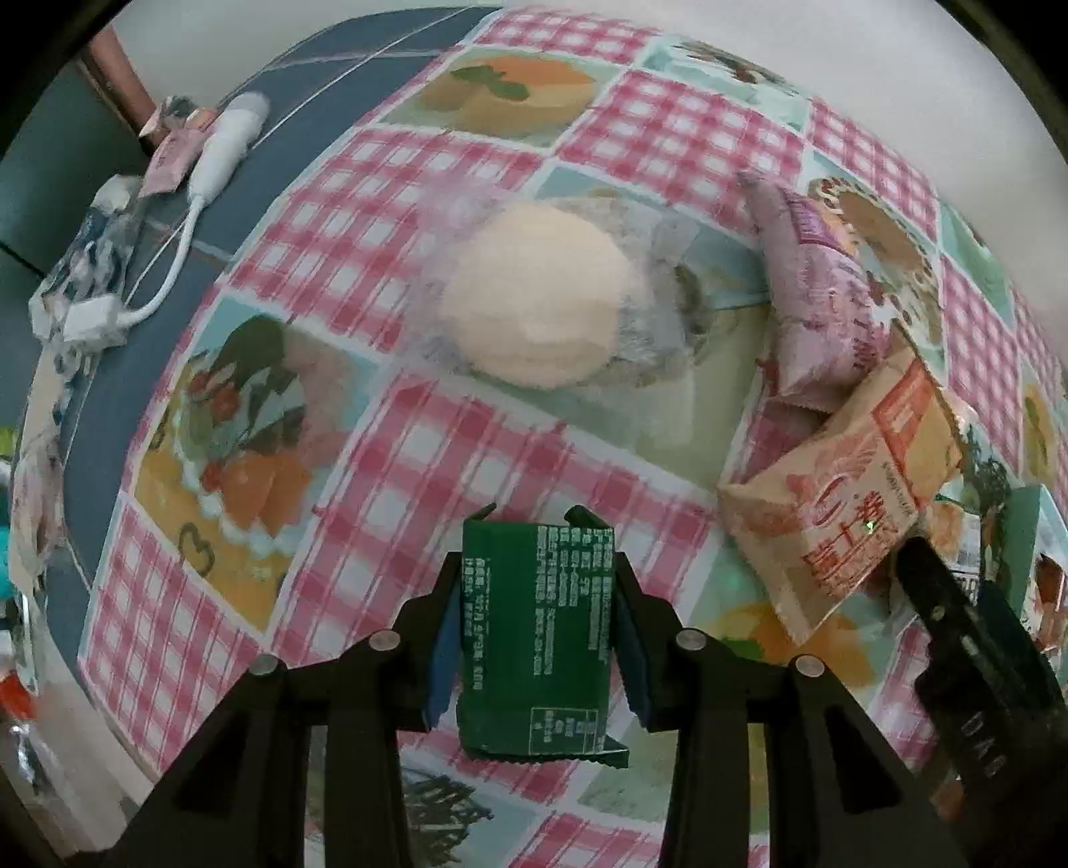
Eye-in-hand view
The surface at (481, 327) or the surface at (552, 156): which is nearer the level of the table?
surface at (552, 156)
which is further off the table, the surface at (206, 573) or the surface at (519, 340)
surface at (519, 340)
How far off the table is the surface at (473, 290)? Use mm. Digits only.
36
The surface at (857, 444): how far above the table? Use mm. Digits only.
38
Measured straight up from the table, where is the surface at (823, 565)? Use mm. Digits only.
28
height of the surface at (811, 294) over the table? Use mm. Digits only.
32
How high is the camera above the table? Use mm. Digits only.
128
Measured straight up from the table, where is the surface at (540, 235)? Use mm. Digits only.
40
